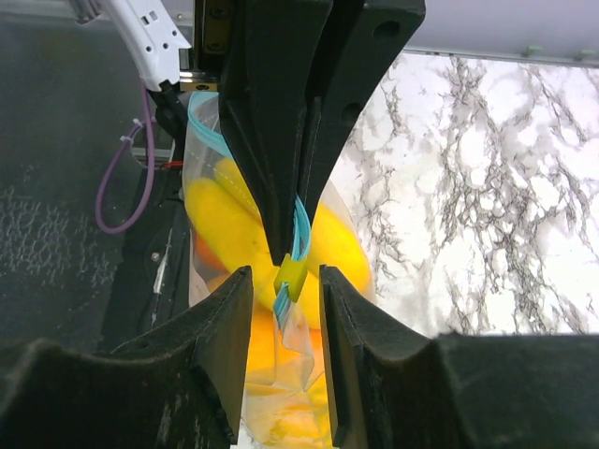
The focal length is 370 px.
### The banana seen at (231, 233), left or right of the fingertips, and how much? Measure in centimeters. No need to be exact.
4 centimetres to the left.

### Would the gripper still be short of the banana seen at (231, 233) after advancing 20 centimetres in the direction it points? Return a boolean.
false

